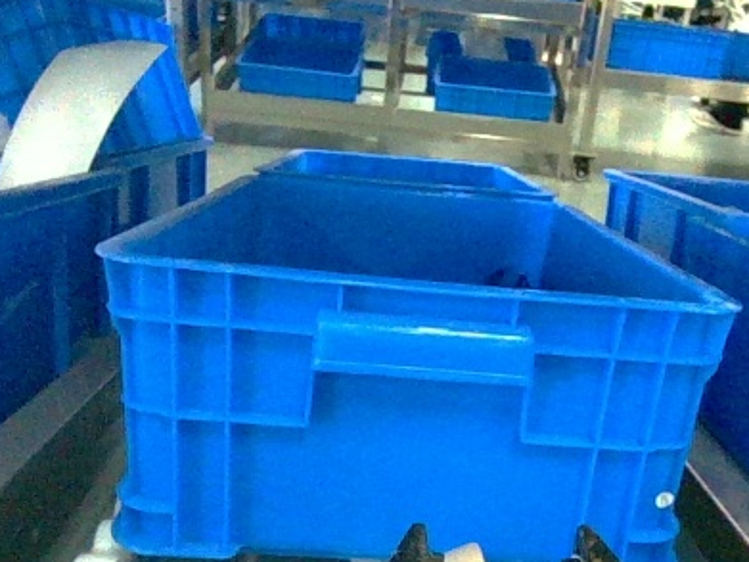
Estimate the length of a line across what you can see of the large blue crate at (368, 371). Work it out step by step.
Real span: about 28.9 cm
Endpoints: (123, 358), (701, 389)
Span in the image = sqrt((701 - 123)^2 + (389 - 358)^2) = 579 px
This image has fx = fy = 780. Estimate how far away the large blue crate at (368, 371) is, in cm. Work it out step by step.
Depth = focal length * real span / span in the image = 780 * 28.9 / 579 = 38.9 cm
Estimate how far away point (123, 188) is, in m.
0.740
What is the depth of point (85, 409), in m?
0.546
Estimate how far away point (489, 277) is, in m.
0.792
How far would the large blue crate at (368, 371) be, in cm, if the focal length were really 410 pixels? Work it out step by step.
Depth = focal length * real span / span in the image = 410 * 28.9 / 579 = 20.5 cm
